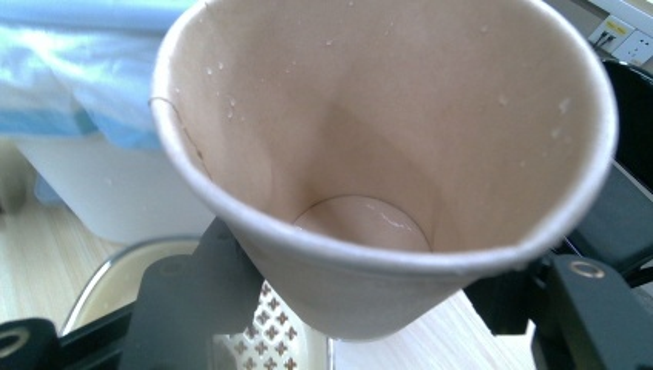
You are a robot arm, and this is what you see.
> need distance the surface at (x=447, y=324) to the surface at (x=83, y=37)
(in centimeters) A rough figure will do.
38 cm
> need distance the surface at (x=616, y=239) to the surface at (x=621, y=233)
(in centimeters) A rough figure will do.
3 cm
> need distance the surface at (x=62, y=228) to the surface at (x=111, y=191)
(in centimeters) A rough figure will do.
13 cm
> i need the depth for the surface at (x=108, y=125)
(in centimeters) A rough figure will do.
18 cm
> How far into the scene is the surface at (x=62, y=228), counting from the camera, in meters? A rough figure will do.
0.32 m
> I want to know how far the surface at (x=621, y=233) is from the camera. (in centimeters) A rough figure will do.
85 cm
